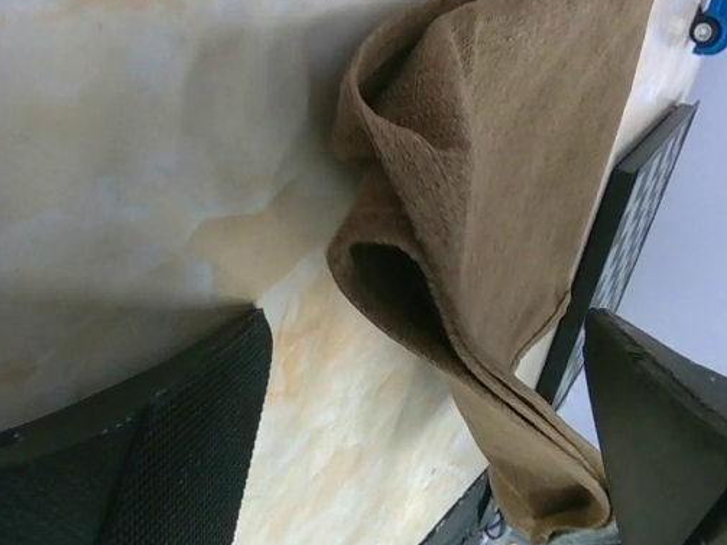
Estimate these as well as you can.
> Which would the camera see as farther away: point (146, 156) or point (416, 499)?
Point (416, 499)
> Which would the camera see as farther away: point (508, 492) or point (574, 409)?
Point (574, 409)
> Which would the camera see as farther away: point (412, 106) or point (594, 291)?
Point (594, 291)
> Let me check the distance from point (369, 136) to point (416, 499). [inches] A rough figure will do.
12 inches
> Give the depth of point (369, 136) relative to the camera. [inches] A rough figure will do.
5 inches
